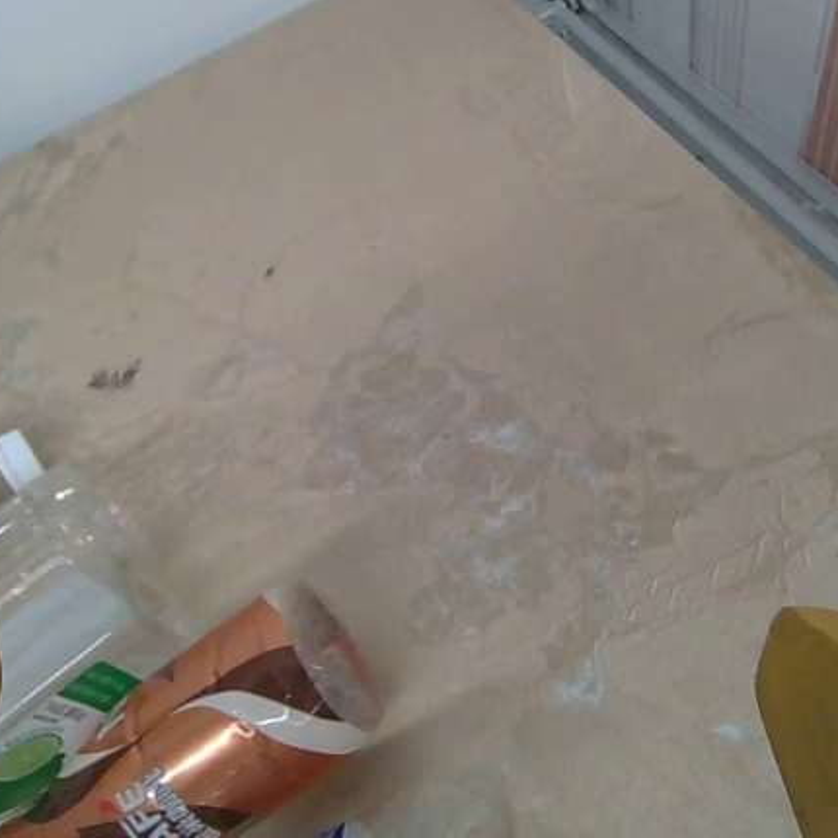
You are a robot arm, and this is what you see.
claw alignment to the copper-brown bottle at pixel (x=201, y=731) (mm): 52 to the left, 127 down
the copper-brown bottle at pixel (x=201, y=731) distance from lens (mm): 227
